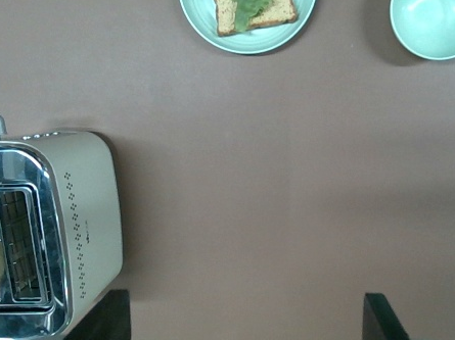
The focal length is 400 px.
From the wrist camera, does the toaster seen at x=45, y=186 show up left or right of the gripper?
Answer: left
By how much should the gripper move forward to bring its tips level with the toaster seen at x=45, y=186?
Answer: 29.2 cm
